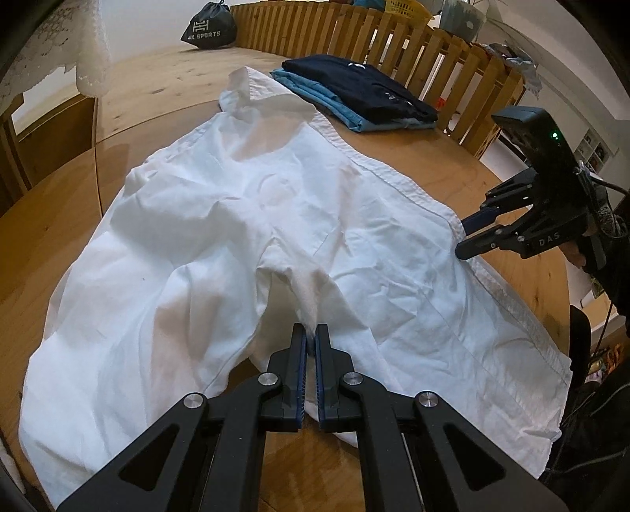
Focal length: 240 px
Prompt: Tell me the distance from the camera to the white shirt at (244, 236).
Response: approx. 14.1 cm

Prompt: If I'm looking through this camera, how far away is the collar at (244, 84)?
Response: approx. 23.4 cm

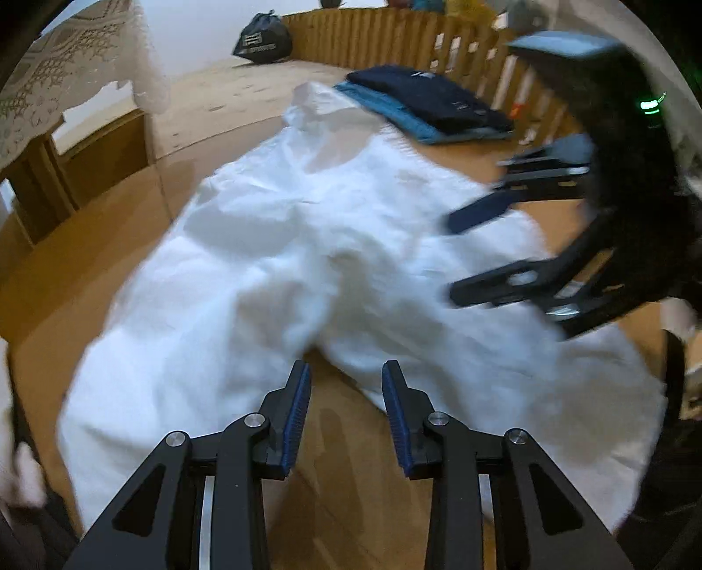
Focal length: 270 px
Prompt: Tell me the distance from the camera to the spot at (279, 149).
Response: approx. 29.3 cm

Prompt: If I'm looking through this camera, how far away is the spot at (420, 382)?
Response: approx. 16.4 cm

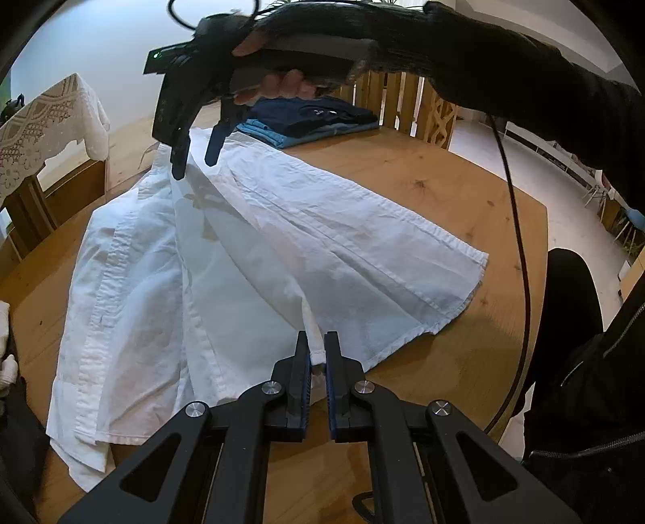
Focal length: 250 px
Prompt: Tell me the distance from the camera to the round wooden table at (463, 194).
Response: approx. 35.9 cm

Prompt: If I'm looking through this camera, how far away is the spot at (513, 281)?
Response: approx. 23.2 cm

